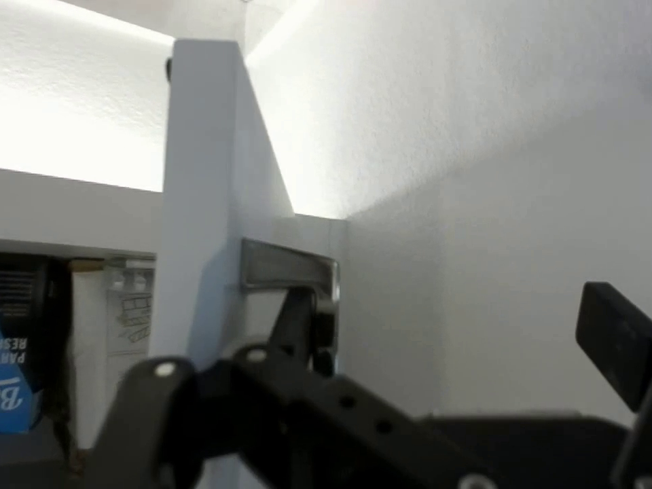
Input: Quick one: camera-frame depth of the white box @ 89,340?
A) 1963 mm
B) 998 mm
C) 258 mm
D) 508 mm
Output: D)
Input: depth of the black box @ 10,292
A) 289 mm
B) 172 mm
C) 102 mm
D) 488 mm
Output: D)
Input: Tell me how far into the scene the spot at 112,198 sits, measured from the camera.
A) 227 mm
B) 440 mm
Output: B)
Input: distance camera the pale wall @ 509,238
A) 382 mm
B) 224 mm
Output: A)
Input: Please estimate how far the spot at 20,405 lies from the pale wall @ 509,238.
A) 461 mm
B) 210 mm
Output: A)
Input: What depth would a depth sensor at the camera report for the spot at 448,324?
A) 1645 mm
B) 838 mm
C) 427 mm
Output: C)
